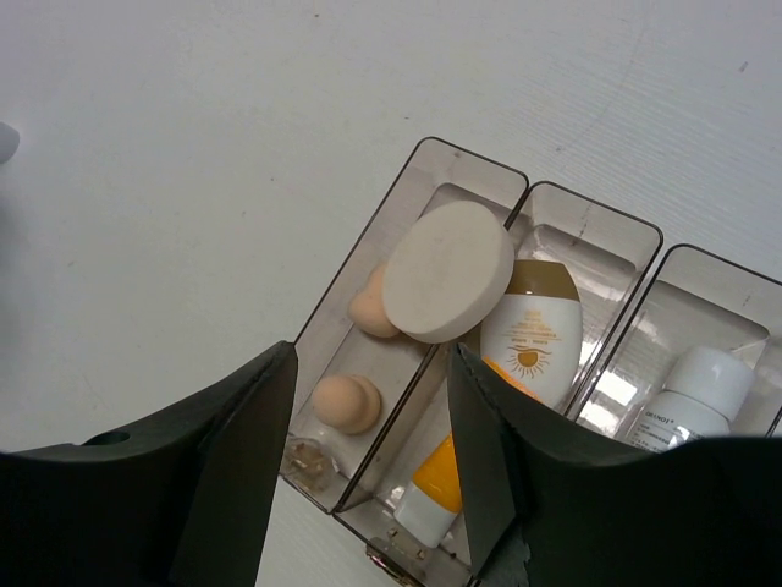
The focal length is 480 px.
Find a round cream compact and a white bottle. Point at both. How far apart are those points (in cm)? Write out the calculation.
Round cream compact: pixel (449, 269), depth ≈ 27.0 cm
White bottle: pixel (704, 391), depth ≈ 24.9 cm
Difference in the image plane ≈ 14.7 cm
Depth difference = 27.0 - 24.9 = 2.1 cm
Straight-line distance = √(difference in the image plane² + depth difference²) = √(14.7² + 2.1²) = 14.8 cm
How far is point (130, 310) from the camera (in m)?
0.416
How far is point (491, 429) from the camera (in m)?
0.087
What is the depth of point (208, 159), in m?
0.434
